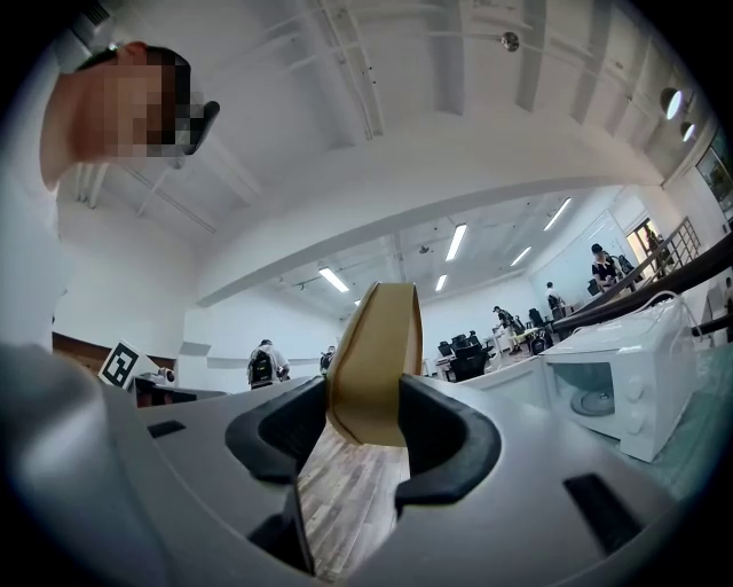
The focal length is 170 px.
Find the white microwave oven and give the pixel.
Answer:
[625, 384]

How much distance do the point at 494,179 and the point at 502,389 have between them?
165.4 cm

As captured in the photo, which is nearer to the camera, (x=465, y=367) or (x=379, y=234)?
(x=379, y=234)

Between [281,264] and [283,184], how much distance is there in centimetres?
111.9

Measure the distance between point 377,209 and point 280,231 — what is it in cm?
97.8

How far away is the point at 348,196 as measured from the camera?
4.842 ft

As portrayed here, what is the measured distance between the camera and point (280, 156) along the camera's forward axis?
67.35 inches

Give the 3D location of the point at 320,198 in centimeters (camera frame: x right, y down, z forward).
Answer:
(-42.9, -90.2, 156.4)

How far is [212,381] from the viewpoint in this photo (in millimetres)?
1751

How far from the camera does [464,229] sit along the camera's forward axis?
2.77 m

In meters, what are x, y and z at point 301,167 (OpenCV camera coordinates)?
(-0.771, -1.529, 1.831)

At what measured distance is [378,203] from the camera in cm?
137.3

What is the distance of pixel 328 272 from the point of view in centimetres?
320.7

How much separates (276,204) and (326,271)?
1.60m

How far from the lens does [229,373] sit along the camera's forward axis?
2064mm

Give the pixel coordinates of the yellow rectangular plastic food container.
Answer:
(375, 343)

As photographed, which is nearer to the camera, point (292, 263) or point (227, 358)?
point (292, 263)

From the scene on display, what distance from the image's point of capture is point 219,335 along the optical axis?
6.787 ft

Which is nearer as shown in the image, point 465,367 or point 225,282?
point 225,282
